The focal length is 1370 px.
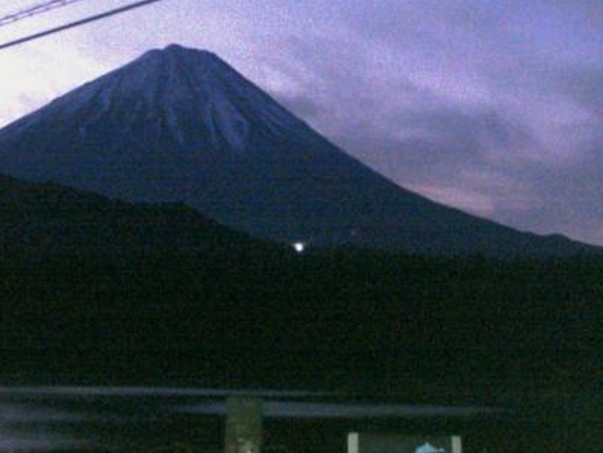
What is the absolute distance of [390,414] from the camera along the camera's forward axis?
59487 mm

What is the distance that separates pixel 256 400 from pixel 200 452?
928 inches

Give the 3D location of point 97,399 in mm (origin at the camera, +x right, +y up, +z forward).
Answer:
(-9985, -8459, 67091)

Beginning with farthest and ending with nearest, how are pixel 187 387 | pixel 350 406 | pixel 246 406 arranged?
pixel 187 387 → pixel 350 406 → pixel 246 406

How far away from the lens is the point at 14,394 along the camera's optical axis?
68.1 metres

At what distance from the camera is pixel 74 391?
72517mm

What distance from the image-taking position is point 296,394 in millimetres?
73502

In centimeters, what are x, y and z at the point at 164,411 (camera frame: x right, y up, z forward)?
(-596, -803, 5955)

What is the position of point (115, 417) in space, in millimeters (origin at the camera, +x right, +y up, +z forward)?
(-7652, -7866, 56473)

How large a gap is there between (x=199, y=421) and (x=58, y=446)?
36.9 feet

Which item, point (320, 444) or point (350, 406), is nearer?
point (320, 444)

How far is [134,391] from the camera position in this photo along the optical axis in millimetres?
73734

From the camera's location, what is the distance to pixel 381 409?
63.4m

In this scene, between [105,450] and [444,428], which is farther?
[444,428]

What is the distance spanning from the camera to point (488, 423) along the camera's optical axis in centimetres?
5821

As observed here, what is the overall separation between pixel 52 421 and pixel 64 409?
20.6 feet

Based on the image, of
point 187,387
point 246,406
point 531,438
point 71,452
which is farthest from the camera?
point 187,387

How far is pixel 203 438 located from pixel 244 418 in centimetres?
2959

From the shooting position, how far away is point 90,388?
2991 inches

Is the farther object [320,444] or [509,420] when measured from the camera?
[509,420]

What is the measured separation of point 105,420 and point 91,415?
239cm

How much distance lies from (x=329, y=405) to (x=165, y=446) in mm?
21676

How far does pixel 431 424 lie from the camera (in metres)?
55.4
